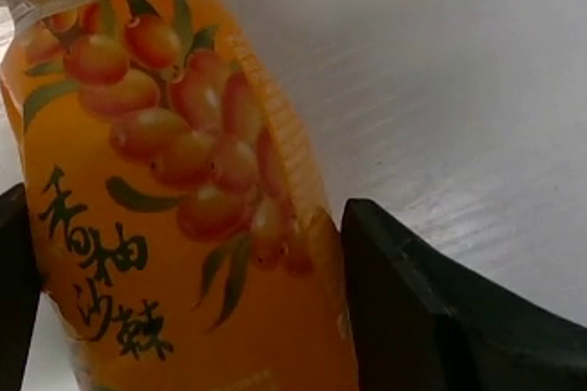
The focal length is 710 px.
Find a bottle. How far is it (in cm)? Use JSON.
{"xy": [184, 235], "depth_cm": 12.0}
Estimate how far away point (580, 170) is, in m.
0.19
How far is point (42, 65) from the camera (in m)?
0.13
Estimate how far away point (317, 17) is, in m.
0.18
